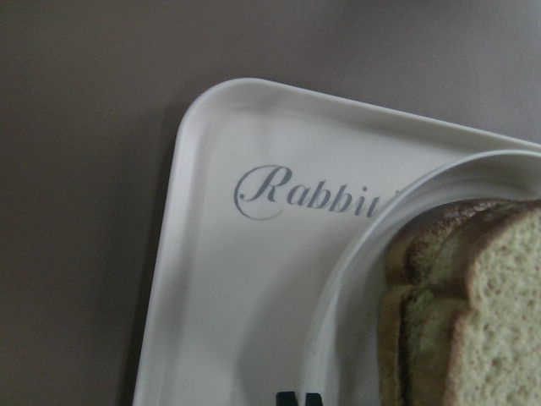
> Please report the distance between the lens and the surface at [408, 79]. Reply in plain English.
Roughly 219 millimeters from the viewpoint.
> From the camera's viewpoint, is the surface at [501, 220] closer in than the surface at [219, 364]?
yes
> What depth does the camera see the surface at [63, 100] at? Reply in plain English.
Maybe 176 millimeters.
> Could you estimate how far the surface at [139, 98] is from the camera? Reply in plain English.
Maybe 184 millimeters.
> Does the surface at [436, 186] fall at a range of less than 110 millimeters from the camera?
no
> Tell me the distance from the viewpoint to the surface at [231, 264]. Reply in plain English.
Roughly 184 millimeters from the viewpoint.
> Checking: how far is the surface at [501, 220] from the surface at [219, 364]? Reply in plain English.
~131 millimeters
